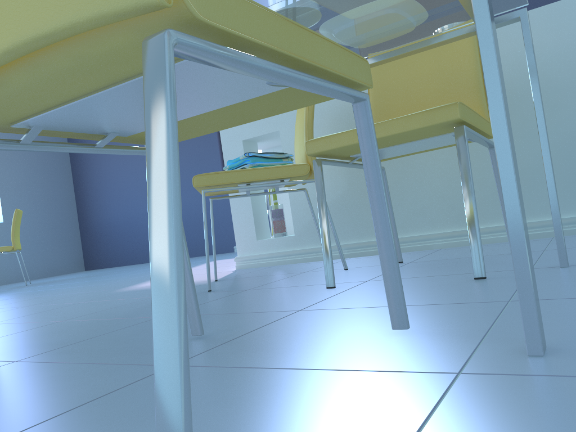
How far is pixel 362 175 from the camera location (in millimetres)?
2113

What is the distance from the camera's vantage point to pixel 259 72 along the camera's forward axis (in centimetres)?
46

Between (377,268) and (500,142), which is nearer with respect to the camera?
(500,142)

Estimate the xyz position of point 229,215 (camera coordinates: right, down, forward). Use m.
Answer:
(-0.61, 0.00, 5.27)

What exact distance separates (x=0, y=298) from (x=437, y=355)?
3117 mm

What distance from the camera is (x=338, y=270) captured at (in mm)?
1670

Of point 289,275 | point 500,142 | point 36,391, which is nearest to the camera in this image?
point 500,142

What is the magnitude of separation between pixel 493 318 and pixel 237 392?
0.38m

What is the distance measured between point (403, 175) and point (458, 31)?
0.93m

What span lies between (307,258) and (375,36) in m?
1.26

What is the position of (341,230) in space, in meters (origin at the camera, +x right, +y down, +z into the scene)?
(0.23, 0.06, 2.18)

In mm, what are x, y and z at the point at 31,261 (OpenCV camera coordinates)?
(-3065, 547, 5954)

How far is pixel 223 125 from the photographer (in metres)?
0.78

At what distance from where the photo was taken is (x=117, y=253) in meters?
6.21

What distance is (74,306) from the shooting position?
1793mm

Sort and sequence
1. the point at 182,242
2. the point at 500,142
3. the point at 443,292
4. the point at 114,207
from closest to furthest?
the point at 182,242, the point at 500,142, the point at 443,292, the point at 114,207

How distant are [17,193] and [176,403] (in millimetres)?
6458

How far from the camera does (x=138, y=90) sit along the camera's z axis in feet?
1.69

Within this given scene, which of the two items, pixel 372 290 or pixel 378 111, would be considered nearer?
pixel 372 290

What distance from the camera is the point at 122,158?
6.06 metres

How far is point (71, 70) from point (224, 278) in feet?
5.38

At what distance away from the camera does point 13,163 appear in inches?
234

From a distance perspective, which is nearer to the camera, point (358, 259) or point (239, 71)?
point (239, 71)
